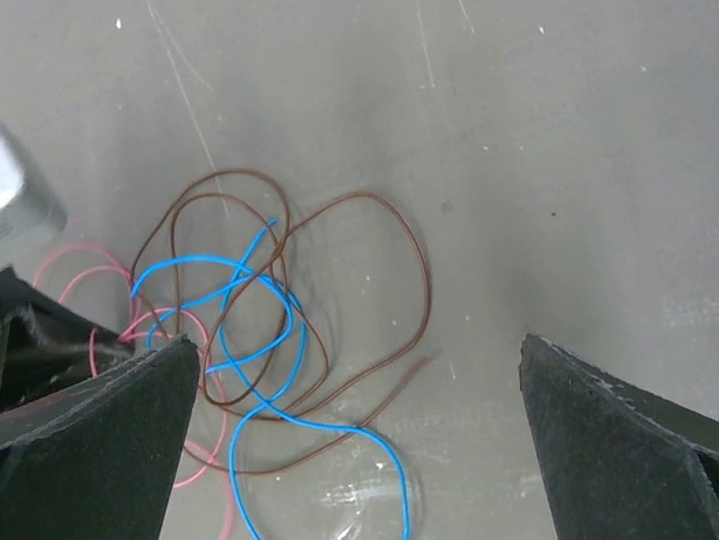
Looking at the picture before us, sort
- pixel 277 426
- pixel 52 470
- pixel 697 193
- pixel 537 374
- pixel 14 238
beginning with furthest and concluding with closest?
1. pixel 277 426
2. pixel 697 193
3. pixel 14 238
4. pixel 537 374
5. pixel 52 470

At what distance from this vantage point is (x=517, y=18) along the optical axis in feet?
0.730

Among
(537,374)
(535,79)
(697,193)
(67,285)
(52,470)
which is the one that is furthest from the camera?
(67,285)

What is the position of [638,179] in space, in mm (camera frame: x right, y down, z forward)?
(105, -34, 199)

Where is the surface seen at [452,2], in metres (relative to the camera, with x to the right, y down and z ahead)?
(0.041, -0.118, 0.235)

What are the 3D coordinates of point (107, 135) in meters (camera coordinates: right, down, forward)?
(-0.151, -0.080, 0.323)

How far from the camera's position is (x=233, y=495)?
0.885 feet

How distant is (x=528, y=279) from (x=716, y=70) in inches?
3.97

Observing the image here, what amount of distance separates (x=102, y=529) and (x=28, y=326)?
14.2 centimetres

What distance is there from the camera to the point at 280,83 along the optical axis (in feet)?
0.891

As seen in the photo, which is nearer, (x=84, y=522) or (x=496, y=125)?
(x=84, y=522)

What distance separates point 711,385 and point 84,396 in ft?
0.644

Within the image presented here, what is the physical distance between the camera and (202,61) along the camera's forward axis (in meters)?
0.295

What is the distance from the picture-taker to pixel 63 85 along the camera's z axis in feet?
1.126

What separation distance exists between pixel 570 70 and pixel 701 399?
0.438 ft

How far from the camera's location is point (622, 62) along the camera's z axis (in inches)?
8.03

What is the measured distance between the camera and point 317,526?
24.9 centimetres

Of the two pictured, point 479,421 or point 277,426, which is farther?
point 277,426

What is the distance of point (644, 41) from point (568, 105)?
0.035m

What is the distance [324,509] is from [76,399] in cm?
17.7

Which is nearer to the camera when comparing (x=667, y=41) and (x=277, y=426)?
(x=667, y=41)

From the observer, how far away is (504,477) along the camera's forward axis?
21.4cm

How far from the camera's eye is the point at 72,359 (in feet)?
0.841
